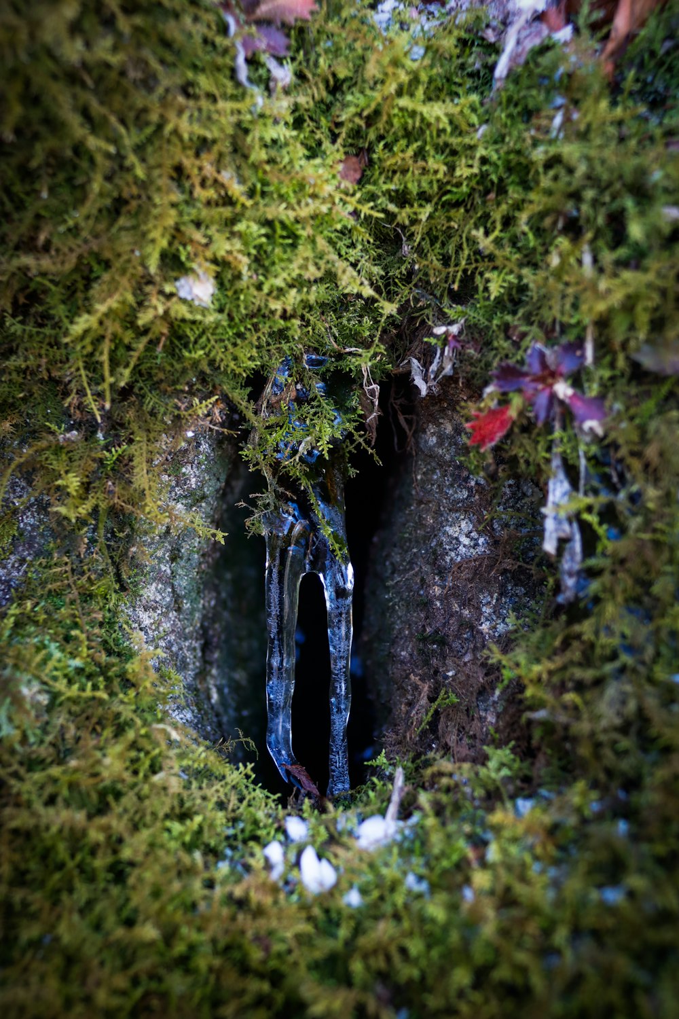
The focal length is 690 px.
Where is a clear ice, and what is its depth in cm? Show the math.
Position in the image: (286, 577)
Opposite edges: (307, 356), (329, 794)
Size in the image = √((329 − 307)² + (794 − 356)²) = 439 px
True size ≈ 15.0 cm
Depth = focal length × true size / size in the image = 690 × 15.0 / 439 = 23.6 cm
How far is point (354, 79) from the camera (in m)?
0.19
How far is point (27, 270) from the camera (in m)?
0.18
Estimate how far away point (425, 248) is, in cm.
20.4
